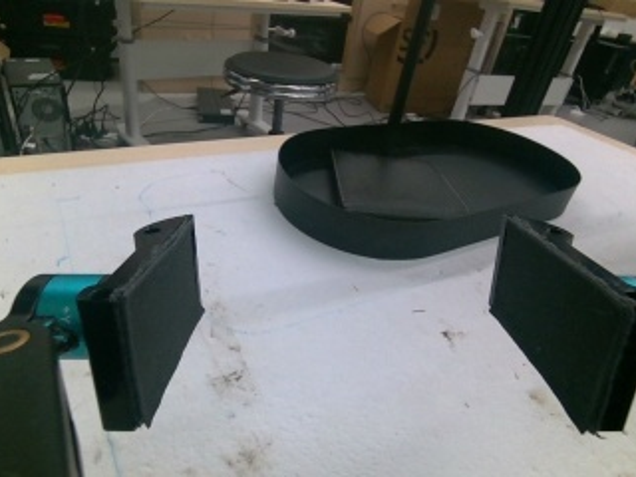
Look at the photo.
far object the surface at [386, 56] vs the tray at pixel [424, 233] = the surface at [386, 56]
